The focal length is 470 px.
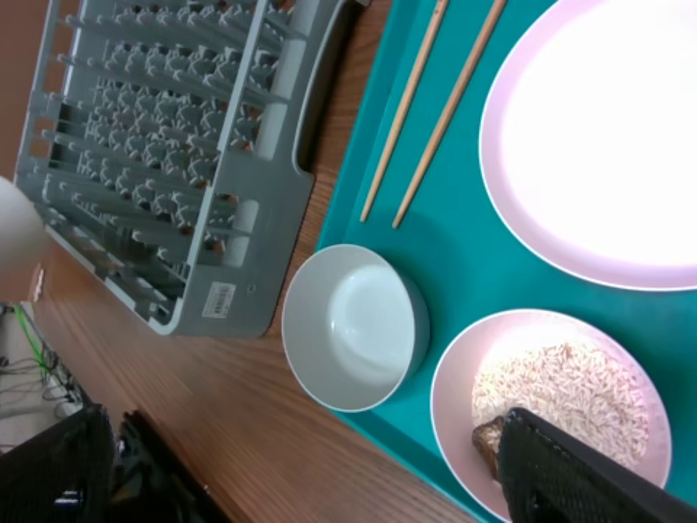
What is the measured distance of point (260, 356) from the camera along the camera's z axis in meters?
0.460

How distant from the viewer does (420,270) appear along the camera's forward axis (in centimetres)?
36.1

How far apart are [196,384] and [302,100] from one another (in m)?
0.328

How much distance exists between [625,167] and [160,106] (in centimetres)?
48.5

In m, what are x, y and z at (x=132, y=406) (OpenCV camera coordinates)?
(-0.283, 0.190, 0.594)

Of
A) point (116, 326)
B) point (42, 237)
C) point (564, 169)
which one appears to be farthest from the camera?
point (116, 326)

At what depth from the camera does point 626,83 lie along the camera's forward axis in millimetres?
287

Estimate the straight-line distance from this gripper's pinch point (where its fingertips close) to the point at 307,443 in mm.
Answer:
349

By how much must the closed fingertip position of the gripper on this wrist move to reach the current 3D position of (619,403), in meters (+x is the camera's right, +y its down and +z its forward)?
(0.157, 0.043, 0.178)

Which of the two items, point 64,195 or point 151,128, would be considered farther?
point 64,195

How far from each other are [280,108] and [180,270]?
237 mm

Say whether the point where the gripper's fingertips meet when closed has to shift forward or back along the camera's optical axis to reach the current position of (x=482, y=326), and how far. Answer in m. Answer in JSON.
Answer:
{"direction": "forward", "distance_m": 0.192}

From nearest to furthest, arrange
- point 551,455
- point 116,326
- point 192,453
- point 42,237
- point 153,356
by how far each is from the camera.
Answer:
1. point 551,455
2. point 42,237
3. point 192,453
4. point 153,356
5. point 116,326

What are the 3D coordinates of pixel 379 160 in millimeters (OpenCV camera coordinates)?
(25, -83, 390)

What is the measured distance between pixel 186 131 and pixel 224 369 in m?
0.280

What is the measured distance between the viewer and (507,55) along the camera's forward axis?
0.333 m

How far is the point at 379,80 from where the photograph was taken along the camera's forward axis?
0.385 m

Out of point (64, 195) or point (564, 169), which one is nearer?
point (564, 169)

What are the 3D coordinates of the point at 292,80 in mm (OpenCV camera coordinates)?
(-46, -148, 381)

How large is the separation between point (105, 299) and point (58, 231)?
145mm

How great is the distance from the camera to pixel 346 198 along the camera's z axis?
1.313 ft

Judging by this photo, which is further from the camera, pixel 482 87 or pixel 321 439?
pixel 321 439

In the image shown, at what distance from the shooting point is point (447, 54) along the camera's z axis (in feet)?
1.183

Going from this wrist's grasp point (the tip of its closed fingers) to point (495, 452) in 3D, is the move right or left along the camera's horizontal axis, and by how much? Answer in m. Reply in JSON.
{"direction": "right", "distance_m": 0.098}

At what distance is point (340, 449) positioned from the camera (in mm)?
397

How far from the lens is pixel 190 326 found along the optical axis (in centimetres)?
38.8

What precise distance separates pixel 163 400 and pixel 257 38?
1.396ft
